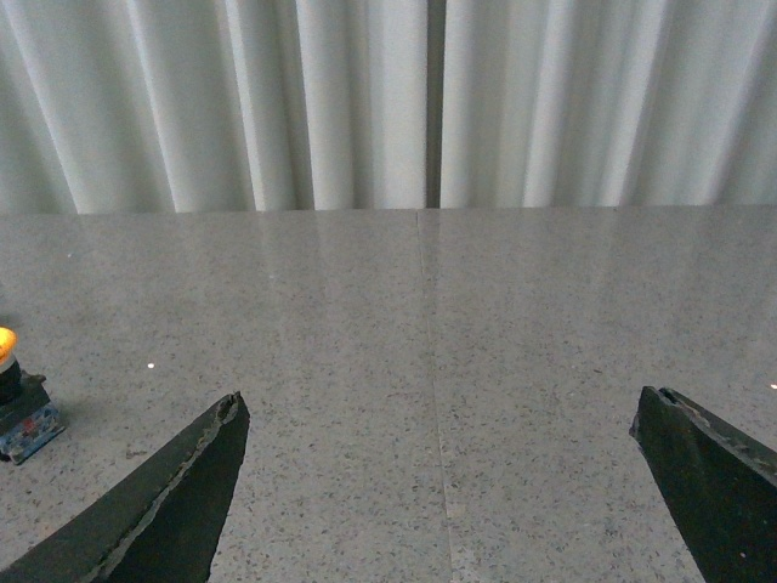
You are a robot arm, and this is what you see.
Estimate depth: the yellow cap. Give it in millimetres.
About 279 mm.

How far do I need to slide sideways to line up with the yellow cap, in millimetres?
Left 231 mm.

